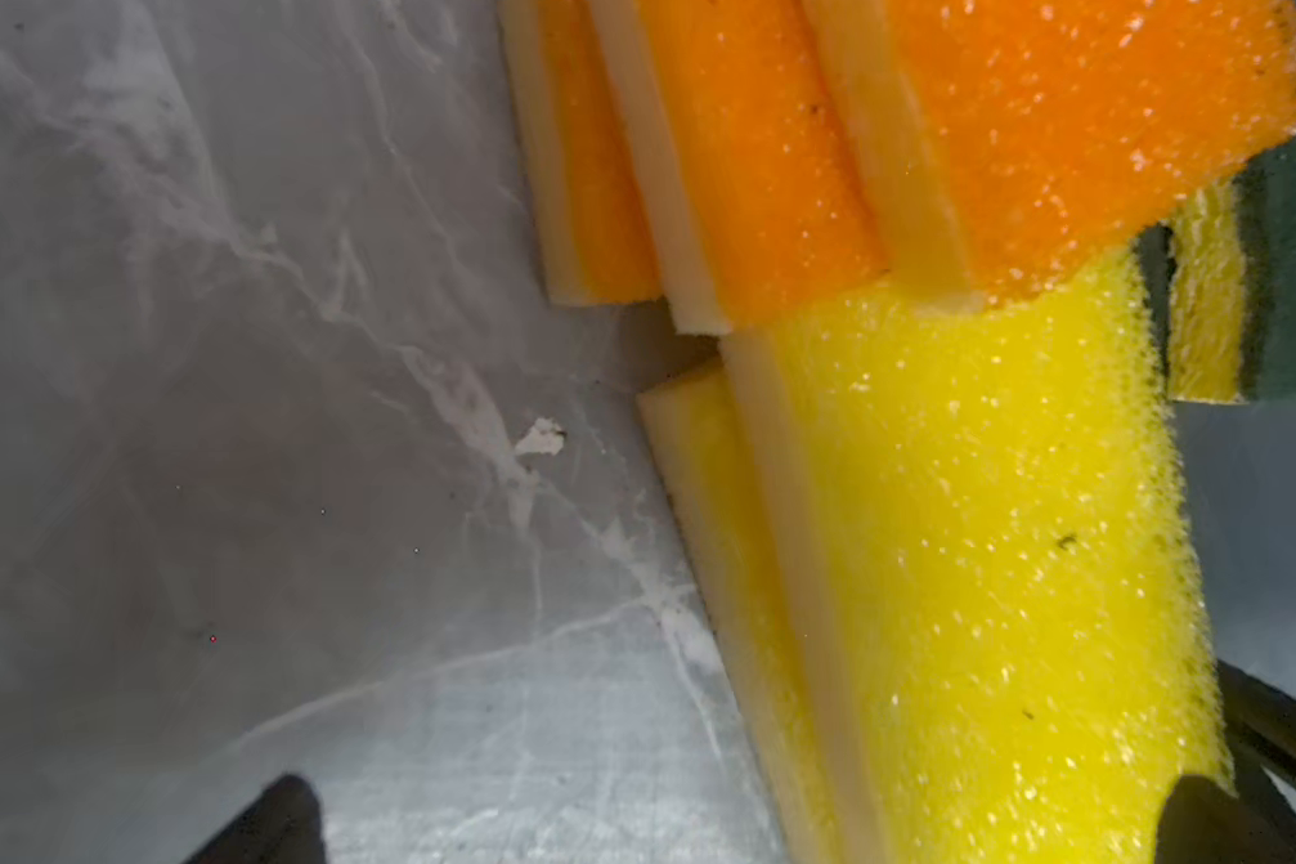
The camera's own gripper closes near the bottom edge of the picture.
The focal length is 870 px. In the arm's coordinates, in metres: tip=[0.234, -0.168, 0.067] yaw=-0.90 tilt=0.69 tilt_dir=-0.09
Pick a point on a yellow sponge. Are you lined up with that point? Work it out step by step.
Yellow sponge: pixel (968, 461)
Spot straight below the gripper: (568, 673)
Offset right in the picture ≈ 0.045 m
Offset up in the picture ≈ 0.034 m
Picture right, in the arm's axes = (cos(yaw), sin(yaw)) = (cos(-0.90), sin(-0.90)) = (0.622, -0.783)
Picture up, in the arm's axes = (-sin(yaw), cos(yaw)) = (0.783, 0.622)
Move = offset right × picture right + offset up × picture up = 0.045 × (0.622, -0.783) + 0.034 × (0.783, 0.622) = (0.055, -0.014) m
Target = tip + move = (0.234, -0.168) + (0.055, -0.014) = (0.289, -0.182) m
Length of the move = √(0.055² + (-0.014)²) = 0.057 m
Lined up (within 0.02 m)? 0.057 ≥ 0.02, so no
